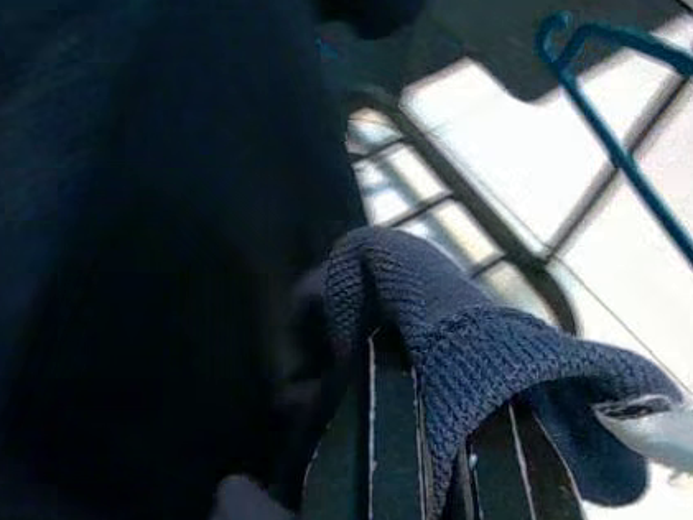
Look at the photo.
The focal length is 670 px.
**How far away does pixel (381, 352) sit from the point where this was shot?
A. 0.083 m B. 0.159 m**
A

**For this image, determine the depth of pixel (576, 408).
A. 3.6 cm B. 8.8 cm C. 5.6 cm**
B

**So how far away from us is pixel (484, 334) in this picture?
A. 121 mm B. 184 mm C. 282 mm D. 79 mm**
D

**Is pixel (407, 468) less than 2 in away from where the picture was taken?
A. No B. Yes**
A

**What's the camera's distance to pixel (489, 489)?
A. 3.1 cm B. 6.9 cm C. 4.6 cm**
B

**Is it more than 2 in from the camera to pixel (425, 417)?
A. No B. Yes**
B

